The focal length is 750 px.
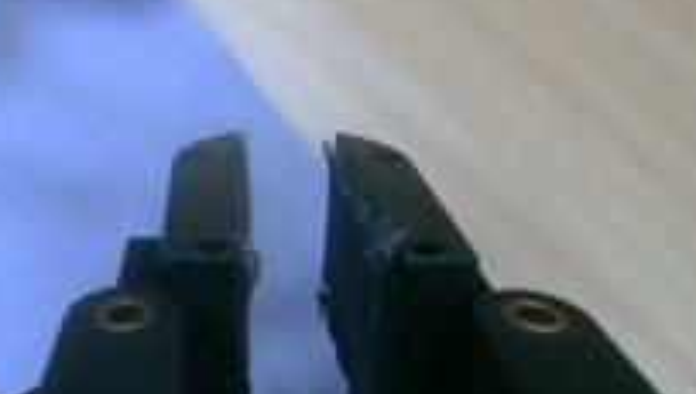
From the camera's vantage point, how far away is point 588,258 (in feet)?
0.565

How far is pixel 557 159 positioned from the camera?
0.589 ft

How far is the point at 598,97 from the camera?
0.620ft

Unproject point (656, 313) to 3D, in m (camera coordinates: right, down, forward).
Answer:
(0.063, 0.024, 0.171)

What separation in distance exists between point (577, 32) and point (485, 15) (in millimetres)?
23

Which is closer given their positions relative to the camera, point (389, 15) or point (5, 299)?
point (5, 299)

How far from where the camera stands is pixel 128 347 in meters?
0.062

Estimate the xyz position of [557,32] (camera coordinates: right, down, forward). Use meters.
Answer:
(0.050, -0.041, 0.193)

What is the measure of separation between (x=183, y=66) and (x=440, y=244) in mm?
106

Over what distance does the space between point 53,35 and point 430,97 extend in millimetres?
87

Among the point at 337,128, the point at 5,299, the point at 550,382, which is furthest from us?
the point at 337,128

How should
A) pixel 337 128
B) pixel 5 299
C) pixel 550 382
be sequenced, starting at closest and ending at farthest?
pixel 550 382 < pixel 5 299 < pixel 337 128

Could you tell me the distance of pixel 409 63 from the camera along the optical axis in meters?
0.180

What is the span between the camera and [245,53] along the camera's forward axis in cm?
17.0

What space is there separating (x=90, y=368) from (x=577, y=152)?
0.475 ft

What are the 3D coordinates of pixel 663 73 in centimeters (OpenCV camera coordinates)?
(7.5, -3.0, 19.6)

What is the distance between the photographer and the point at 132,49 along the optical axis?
0.162 meters

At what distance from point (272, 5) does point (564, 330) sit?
12.7 centimetres

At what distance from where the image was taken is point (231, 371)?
7.3 cm

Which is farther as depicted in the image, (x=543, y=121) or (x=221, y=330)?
(x=543, y=121)

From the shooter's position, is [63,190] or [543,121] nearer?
[63,190]

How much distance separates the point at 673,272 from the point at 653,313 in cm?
1.1

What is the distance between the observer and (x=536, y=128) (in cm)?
18.1
